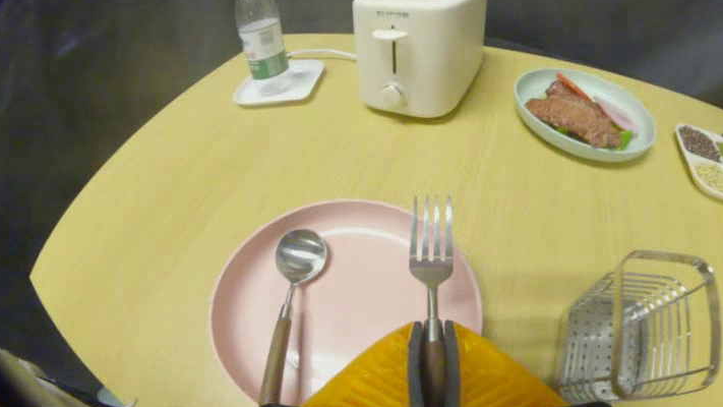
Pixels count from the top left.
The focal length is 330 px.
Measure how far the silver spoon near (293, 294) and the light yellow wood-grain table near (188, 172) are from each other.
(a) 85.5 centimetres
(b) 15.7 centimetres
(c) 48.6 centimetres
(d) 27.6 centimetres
(d) 27.6 centimetres

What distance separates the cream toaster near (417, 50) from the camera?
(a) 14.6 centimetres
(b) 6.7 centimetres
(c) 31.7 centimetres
(c) 31.7 centimetres

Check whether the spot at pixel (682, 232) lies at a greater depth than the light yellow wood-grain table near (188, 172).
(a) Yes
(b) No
(b) No

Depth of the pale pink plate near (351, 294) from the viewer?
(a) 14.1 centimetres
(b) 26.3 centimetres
(b) 26.3 centimetres

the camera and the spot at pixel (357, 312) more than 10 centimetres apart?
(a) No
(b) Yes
(b) Yes

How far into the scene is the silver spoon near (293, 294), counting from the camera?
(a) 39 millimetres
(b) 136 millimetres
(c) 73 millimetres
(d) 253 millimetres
(d) 253 millimetres

